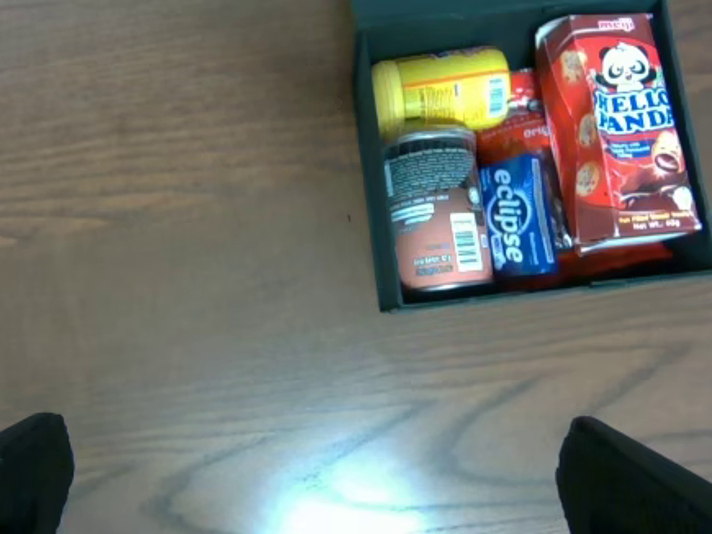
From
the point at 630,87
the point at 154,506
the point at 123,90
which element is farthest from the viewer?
the point at 123,90

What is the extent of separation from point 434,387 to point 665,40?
274 mm

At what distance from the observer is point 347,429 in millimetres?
390

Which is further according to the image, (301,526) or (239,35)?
(239,35)

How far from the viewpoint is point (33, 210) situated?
39.3 cm

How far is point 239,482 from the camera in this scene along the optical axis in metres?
0.382

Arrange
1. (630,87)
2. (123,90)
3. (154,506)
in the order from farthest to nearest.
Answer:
(123,90)
(154,506)
(630,87)

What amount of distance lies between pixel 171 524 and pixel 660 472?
384mm

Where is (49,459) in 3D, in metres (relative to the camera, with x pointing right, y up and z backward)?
(-0.053, -0.033, -0.087)

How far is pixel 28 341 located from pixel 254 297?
6.93 inches

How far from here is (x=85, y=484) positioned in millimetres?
376

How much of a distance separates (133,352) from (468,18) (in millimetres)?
331

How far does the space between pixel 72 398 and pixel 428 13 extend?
0.369m

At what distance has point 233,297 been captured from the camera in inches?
15.54

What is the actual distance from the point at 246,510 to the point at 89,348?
0.548ft

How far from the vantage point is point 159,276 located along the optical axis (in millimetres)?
393

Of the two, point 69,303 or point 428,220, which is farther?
point 69,303

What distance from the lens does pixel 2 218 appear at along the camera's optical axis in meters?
0.391

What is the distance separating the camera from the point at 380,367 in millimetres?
396

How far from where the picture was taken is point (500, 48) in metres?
0.376

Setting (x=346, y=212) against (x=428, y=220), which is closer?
(x=428, y=220)

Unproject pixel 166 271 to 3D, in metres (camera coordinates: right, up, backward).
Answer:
(-0.145, -0.003, -0.394)

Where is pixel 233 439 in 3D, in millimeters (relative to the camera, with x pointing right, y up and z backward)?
(-91, -126, -385)
